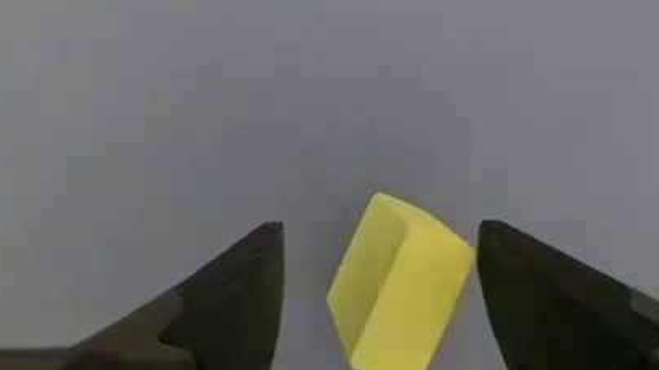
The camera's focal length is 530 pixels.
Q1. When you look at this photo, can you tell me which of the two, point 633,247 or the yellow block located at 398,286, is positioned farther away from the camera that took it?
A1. Point 633,247

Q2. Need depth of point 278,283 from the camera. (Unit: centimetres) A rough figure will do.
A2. 9 cm

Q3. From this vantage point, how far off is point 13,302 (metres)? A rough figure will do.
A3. 0.12 m

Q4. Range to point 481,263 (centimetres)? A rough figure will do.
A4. 11 cm

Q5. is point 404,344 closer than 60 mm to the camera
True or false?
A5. False

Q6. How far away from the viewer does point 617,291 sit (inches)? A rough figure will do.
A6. 3 in

